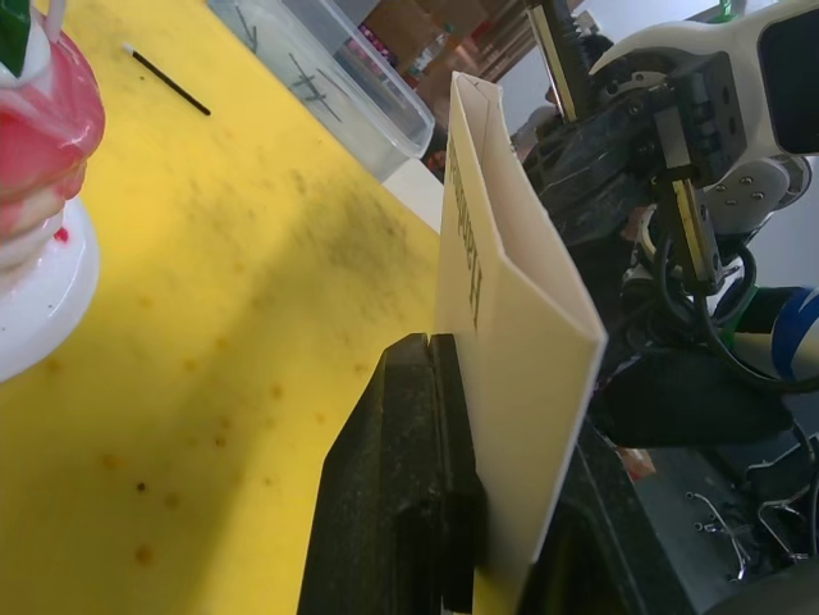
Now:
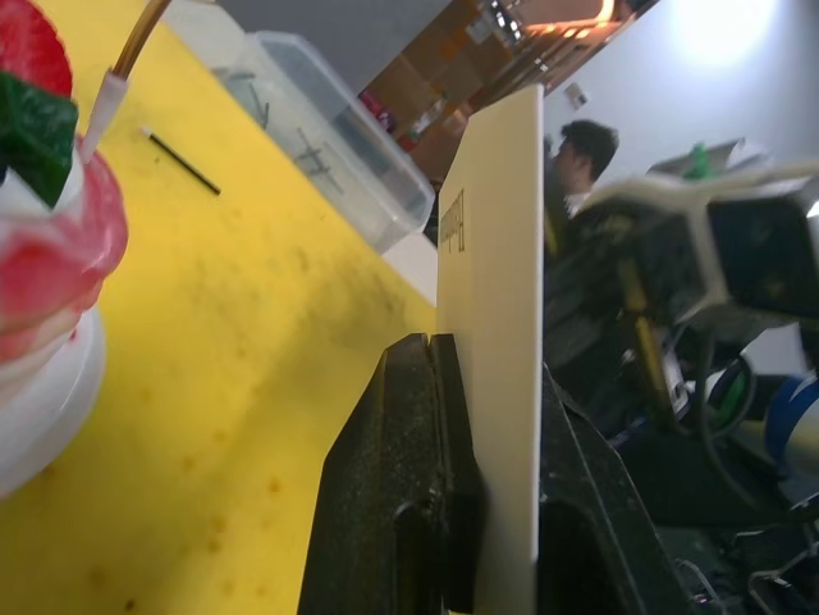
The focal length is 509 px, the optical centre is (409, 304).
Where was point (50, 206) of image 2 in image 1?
[15, 74]
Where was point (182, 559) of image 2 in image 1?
[188, 450]
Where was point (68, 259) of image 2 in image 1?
[42, 132]
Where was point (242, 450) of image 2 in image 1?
[244, 356]
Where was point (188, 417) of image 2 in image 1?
[188, 323]
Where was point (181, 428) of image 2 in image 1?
[181, 333]
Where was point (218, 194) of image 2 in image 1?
[208, 115]
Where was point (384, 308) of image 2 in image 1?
[385, 233]
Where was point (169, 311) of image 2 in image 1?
[163, 225]
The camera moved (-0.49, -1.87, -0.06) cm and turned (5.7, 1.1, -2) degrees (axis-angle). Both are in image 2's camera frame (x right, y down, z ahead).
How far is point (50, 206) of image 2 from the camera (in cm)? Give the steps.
Match in image 1: (15, 74)
Lens distortion: small
With the camera's turn undone = (15, 74) rotated by (-5.7, -1.1, 2) degrees = (23, 116)
Shift in y = 116 − 206 = -90 px
Pixels from centre = 116 − 304 = -188 px
Depth = (focal length × move down − pixels from centre × move ahead) ÷ shift = (509 × (-1.87) − (-188) × (-0.06)) ÷ (-90) = (-951.83 − 11.28) ÷ (-90) = -963.11 ÷ (-90) = 10.7 cm
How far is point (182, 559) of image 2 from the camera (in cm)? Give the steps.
Match in image 1: (188, 450)
Lens distortion: small
With the camera's turn undone = (188, 450) rotated by (-5.7, -1.1, 2) degrees = (162, 500)
Shift in y = 500 − 559 = -59 px
Pixels from centre = 500 − 304 = 196 px
Depth = (focal length × move down − pixels from centre × move ahead) ÷ shift = (509 × (-1.87) − 196 × (-0.06)) ÷ (-59) = (-951.83 − (-11.76)) ÷ (-59) = -940.07 ÷ (-59) = 15.9 cm
